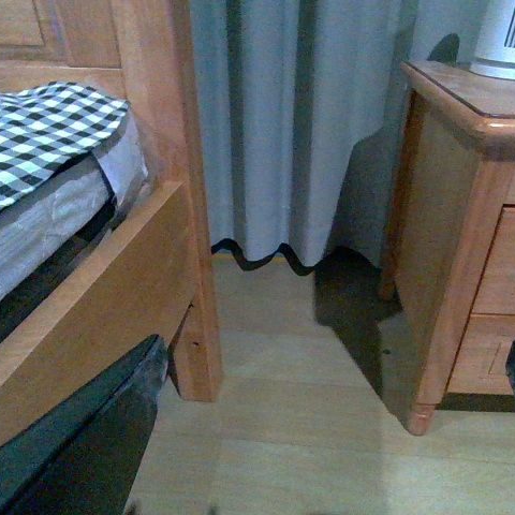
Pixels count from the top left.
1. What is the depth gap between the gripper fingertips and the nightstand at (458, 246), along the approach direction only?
Roughly 32.9 cm ahead of the tips.
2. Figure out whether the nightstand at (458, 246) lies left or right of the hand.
Right, no doubt.
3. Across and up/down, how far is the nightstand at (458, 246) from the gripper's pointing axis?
It's 16.6 cm right and 14.4 cm down in the gripper's frame.
